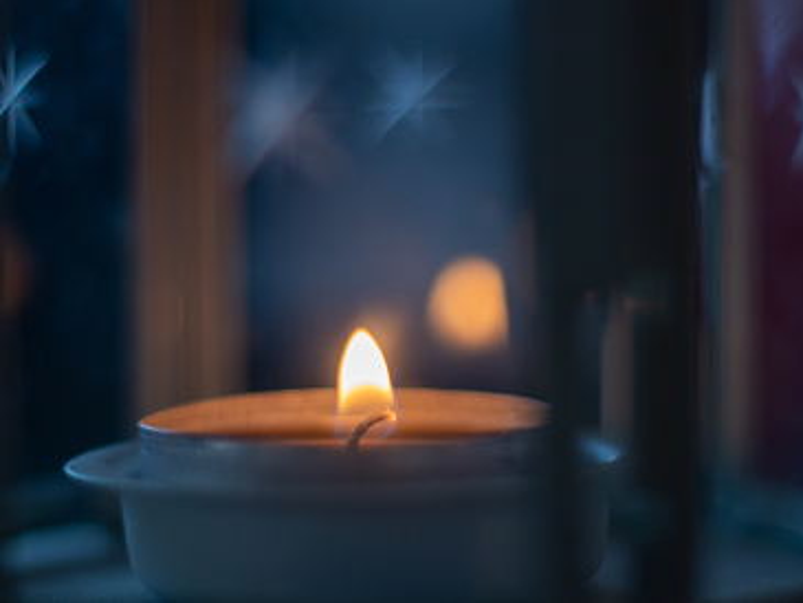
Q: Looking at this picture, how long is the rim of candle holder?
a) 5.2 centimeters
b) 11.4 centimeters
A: a
